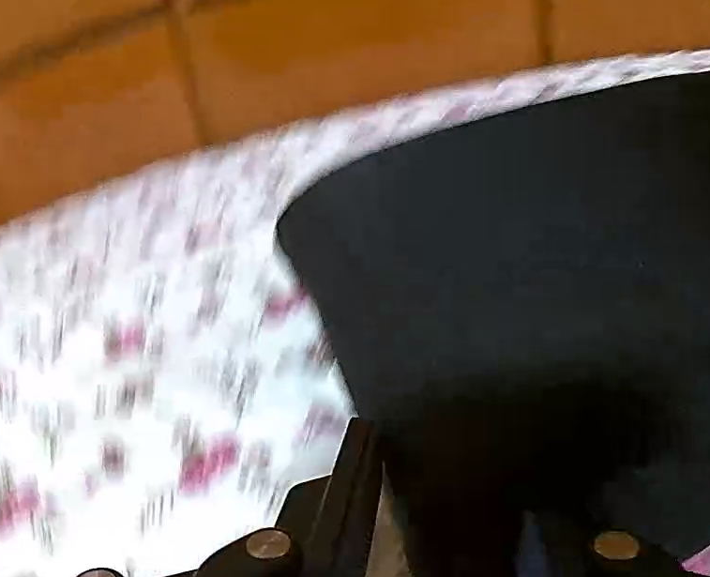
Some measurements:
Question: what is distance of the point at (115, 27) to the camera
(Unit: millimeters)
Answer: Relative to the camera, the point at (115, 27) sits at a depth of 478 millimetres.

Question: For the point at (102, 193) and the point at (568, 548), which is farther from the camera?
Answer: Out of the point at (102, 193) and the point at (568, 548), the one further from the camera is the point at (102, 193).

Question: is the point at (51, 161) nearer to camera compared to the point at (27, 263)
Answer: No.

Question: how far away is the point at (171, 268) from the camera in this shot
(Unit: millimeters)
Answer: From the viewpoint of this photo, the point at (171, 268) is 354 millimetres away.

